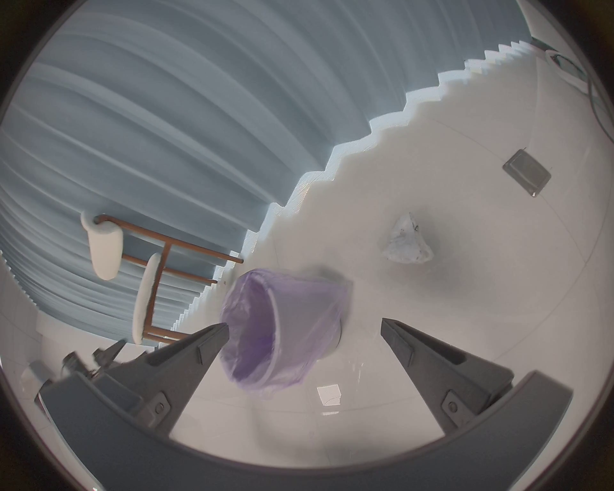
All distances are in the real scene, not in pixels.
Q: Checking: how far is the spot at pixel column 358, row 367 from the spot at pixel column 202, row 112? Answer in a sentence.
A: The real-world distance between the spot at pixel column 358, row 367 and the spot at pixel column 202, row 112 is approximately 85.6 cm.
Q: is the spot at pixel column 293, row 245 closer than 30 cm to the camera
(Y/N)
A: N.
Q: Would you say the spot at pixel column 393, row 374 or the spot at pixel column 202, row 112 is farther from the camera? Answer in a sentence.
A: Ranking the spot at pixel column 393, row 374 and the spot at pixel column 202, row 112 by depth, the farther comes out as the spot at pixel column 202, row 112.
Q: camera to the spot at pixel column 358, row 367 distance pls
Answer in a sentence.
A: The range from the camera to the spot at pixel column 358, row 367 is 33.9 cm.
